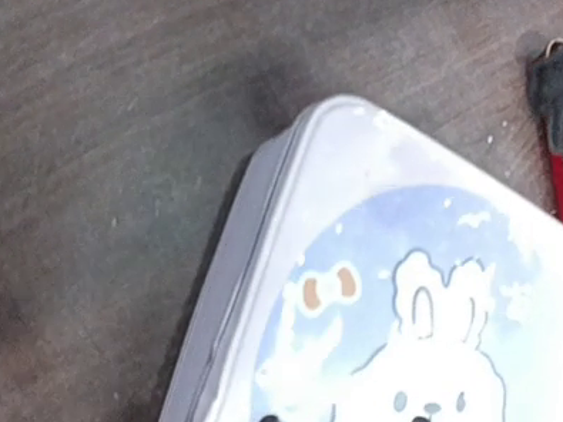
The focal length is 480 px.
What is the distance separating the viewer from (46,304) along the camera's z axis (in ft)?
0.568

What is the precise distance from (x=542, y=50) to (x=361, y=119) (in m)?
0.249

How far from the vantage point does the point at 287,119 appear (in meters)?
0.226

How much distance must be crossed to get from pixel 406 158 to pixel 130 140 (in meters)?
0.114

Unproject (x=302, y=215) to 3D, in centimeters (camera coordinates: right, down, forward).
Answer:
(0.7, 0.2, 15.8)

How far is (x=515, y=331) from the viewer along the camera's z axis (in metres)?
0.192

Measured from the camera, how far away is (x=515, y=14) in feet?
1.038

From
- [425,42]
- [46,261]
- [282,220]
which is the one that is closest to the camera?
[282,220]

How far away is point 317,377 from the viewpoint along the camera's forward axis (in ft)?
0.503

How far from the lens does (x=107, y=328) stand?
18.1 centimetres

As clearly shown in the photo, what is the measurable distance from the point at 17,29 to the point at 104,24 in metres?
0.040

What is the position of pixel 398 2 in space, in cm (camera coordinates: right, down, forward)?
(6.9, -12.7, 26.7)

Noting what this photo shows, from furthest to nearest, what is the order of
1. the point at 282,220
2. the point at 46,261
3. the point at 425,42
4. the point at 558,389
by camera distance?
the point at 425,42
the point at 558,389
the point at 46,261
the point at 282,220

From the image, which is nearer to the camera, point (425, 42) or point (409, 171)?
point (409, 171)

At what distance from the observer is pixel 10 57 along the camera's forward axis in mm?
178

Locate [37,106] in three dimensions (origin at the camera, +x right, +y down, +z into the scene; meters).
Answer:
(-0.103, -0.042, 0.181)

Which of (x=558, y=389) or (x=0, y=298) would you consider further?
(x=558, y=389)

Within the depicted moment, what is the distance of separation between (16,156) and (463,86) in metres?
0.251

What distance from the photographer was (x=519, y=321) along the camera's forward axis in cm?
19.4

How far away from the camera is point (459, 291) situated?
0.183 meters

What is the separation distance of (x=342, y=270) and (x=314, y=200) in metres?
0.026

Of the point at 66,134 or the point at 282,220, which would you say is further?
the point at 66,134
